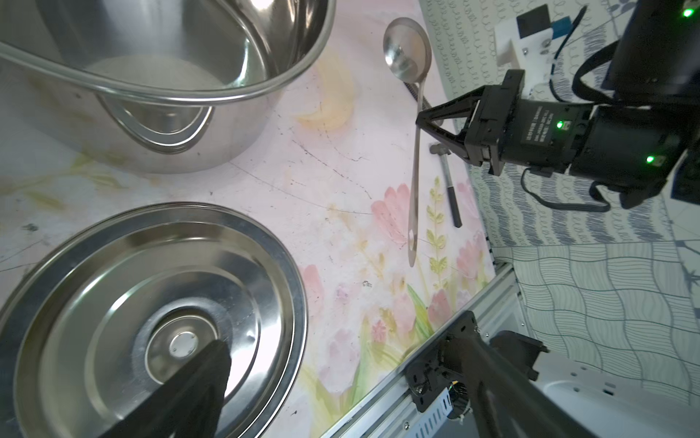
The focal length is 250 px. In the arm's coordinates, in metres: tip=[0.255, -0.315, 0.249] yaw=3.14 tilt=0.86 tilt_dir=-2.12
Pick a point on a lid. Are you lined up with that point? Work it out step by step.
Lid: at (176, 276)
Where the gripper would land, going straight down: (245, 303)
Offset right in the image ≈ -0.069 m
Offset up in the image ≈ 0.029 m
Image right, in the arm's axes = (cos(yaw), sin(yaw)) = (cos(3.14), sin(3.14)) = (-1.000, 0.002)
Image up, in the arm's axes = (-sin(yaw), cos(yaw)) = (-0.002, -1.000)
Move = offset right · image right + offset up · image up = -0.069 · (-1.000, 0.002) + 0.029 · (-0.002, -1.000) = (0.069, -0.029) m
Goal = tip + move = (0.255, -0.315) + (0.069, -0.029) = (0.324, -0.344) m
Distance to move = √(0.069² + (-0.029)²) = 0.075 m
Lined up (within 0.02 m)? 0.075 ≥ 0.02, so no
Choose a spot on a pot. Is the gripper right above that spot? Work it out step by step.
Pot: at (156, 52)
Where the gripper would land, going straight down: (245, 303)
Offset right in the image ≈ -0.116 m
Offset up in the image ≈ 0.259 m
Image right, in the arm's axes = (cos(yaw), sin(yaw)) = (cos(3.14), sin(3.14)) = (-1.000, 0.002)
Image up, in the arm's axes = (-sin(yaw), cos(yaw)) = (-0.002, -1.000)
Move = offset right · image right + offset up · image up = -0.116 · (-1.000, 0.002) + 0.259 · (-0.002, -1.000) = (0.115, -0.259) m
Goal = tip + move = (0.255, -0.315) + (0.115, -0.259) = (0.370, -0.574) m
Distance to move = √(0.115² + (-0.259)²) = 0.283 m
Lined up (within 0.02 m)? 0.283 ≥ 0.02, so no
